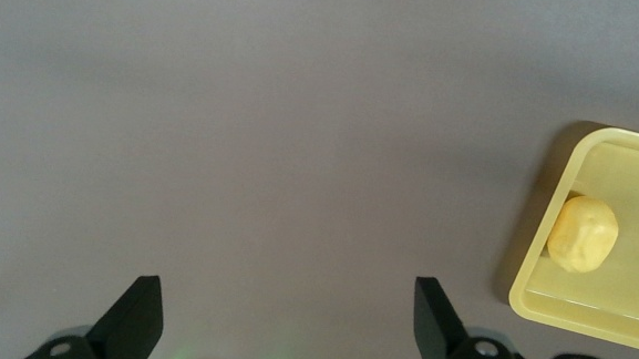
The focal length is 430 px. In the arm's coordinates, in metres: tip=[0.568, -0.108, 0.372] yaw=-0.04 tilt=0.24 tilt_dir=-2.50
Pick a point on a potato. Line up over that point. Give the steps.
Potato: pixel (584, 233)
Spot straight below the gripper: (363, 123)
Offset right in the picture ≈ 0.248 m
Offset up in the picture ≈ -0.114 m
Picture right, in the arm's axes = (cos(yaw), sin(yaw)) = (cos(-0.04), sin(-0.04)) = (0.999, -0.040)
Picture up, in the arm's axes = (-sin(yaw), cos(yaw)) = (0.040, 0.999)
Move = offset right * picture right + offset up * picture up = 0.248 * (0.999, -0.040) + (-0.114) * (0.040, 0.999) = (0.243, -0.124) m
Goal = tip + move = (0.568, -0.108) + (0.243, -0.124) = (0.811, -0.232) m
Length of the move = sqrt(0.243^2 + (-0.124)^2) = 0.273 m
Lined up before the move (within 0.02 m)? 0.273 >= 0.02, so no
